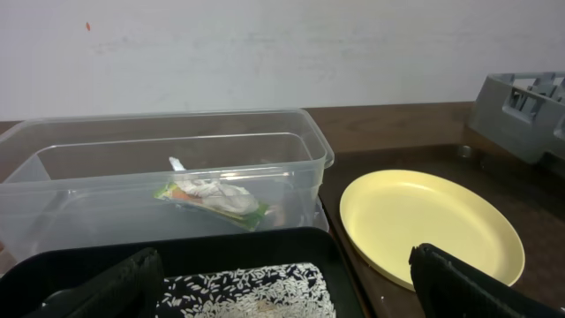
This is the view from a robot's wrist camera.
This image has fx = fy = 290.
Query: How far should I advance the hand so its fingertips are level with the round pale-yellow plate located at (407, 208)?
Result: Around 21.9 centimeters to go.
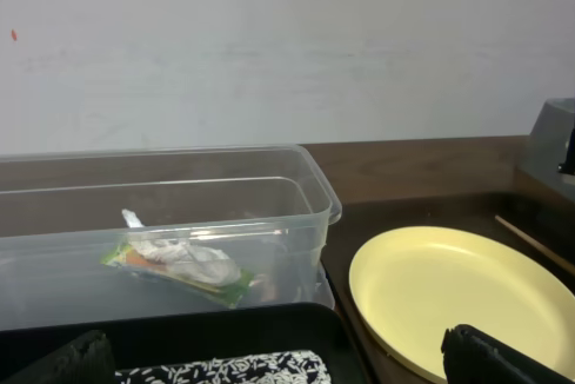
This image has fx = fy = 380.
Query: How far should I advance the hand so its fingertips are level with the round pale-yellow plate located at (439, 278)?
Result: Around 21.9 centimeters to go.
